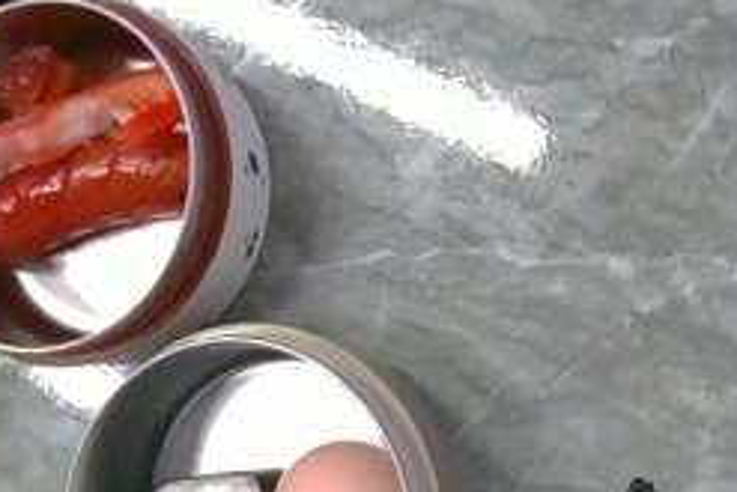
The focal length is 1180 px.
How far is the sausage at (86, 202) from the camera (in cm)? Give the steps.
Actual size ≈ 2.7 cm
Edges: (70, 154), (96, 233)
Apparent size = √((96 − 70)² + (233 − 154)²) = 83 px
Distance from the camera = focal length × actual size ÷ apparent size = 1180 × 2.7 ÷ 83 = 38.4 cm
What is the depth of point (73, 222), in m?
0.383
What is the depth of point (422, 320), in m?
0.374
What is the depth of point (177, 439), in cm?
38.4
